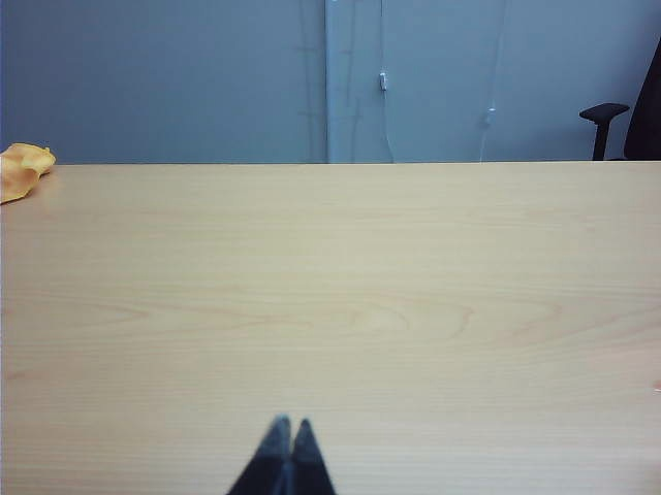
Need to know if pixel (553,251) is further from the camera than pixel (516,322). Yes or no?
Yes.
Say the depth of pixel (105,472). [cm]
25.9 cm.
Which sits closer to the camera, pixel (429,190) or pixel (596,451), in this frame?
Pixel (596,451).
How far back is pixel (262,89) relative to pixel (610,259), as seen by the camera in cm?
129.9 cm.
